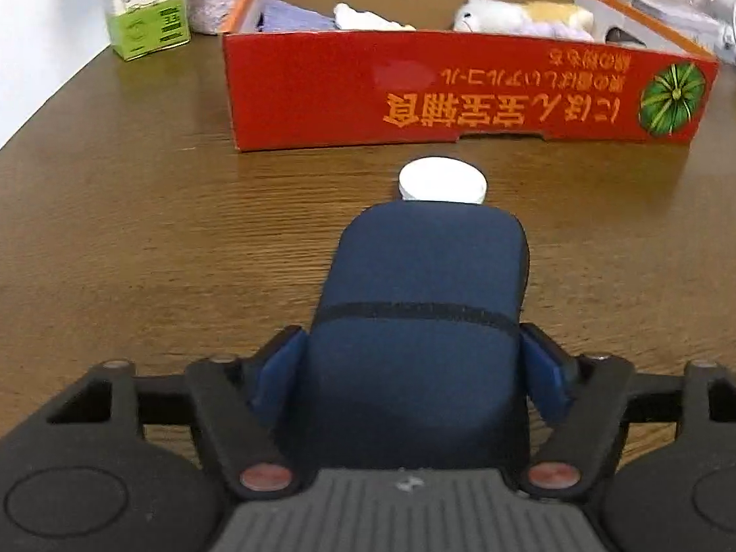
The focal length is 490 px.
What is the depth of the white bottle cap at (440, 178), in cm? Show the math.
True span ~ 4.2 cm
Edges: (398, 176), (486, 182)
Span in the image = sqrt((486 - 398)**2 + (182 - 176)**2) = 88 px
Depth = focal length * true span / span in the image = 490 * 4.2 / 88 = 23.4 cm
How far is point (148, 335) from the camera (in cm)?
16.6
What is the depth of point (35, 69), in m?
0.535
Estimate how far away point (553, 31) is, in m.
0.324
